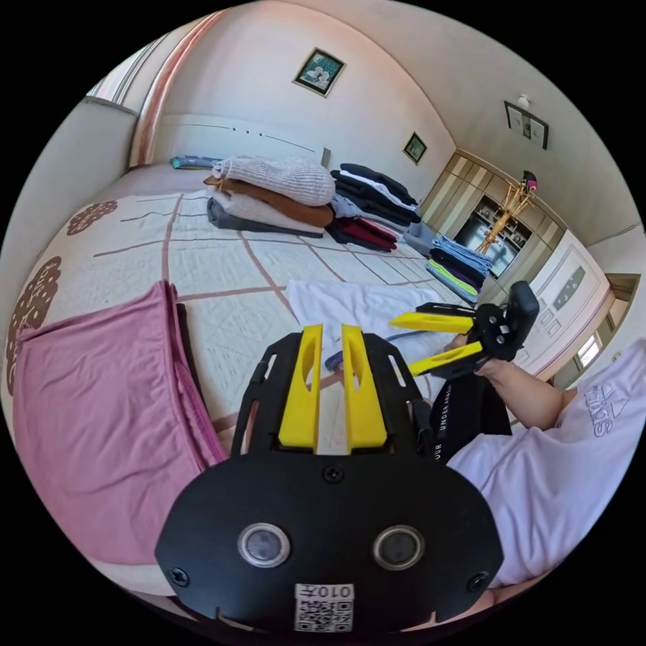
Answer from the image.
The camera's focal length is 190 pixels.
Distance (the bed at (x=221, y=269), the spot at (x=367, y=421)) ... 15.3 inches.
far object the bed at (x=221, y=269) vs the spot at (x=206, y=342) ... The bed at (x=221, y=269).
the spot at (x=185, y=462) depth ... 4.6 inches.
the spot at (x=406, y=450) depth (from camera) ... 2.2 inches.
the spot at (x=206, y=342) → the spot at (x=185, y=462) length ... 6.0 inches.
